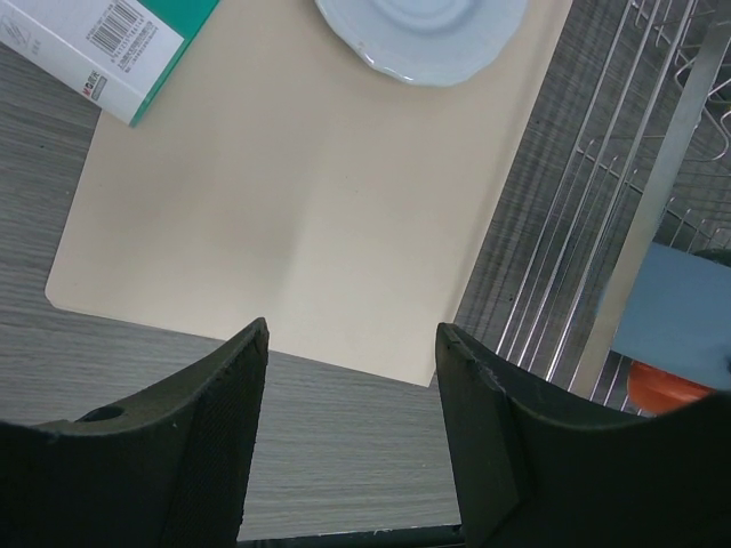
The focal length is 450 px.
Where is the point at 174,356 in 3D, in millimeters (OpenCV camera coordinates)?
(-108, 45, 250)

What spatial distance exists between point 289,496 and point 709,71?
357mm

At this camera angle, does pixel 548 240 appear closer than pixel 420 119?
No

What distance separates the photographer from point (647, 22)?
358 mm

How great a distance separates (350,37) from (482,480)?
22.1 cm

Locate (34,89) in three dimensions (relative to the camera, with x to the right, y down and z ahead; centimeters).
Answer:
(-14.8, -8.3, 19.8)

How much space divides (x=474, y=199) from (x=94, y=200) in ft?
0.73

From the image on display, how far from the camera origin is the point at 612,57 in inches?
13.81

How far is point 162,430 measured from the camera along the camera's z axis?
6.7 centimetres

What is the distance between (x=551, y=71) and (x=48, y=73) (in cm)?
31.1

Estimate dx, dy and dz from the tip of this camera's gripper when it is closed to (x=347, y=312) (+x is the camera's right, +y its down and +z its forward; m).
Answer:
(-0.009, 0.004, 0.135)

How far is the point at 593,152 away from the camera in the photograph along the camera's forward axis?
36.4cm

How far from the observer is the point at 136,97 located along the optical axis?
0.20 metres

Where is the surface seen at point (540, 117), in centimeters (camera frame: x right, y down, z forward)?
(12.9, -11.9, 33.1)

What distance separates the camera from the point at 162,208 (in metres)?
0.23

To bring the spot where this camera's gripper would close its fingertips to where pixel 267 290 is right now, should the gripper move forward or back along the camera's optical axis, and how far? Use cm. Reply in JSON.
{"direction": "forward", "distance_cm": 11.3}

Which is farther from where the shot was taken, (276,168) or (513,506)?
(276,168)

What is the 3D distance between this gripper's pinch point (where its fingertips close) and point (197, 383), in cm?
6.5

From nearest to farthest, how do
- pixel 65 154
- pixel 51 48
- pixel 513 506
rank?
pixel 513 506 → pixel 51 48 → pixel 65 154

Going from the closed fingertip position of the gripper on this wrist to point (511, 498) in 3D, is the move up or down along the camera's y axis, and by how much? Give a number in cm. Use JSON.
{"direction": "down", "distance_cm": 2.1}

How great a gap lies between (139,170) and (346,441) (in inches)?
8.58

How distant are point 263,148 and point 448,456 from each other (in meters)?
0.28

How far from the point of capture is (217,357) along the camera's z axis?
0.11 meters

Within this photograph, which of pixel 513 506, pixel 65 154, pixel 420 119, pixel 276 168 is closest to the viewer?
pixel 513 506

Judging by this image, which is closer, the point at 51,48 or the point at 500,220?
the point at 51,48

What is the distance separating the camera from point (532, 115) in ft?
1.07

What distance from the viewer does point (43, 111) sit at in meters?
0.20
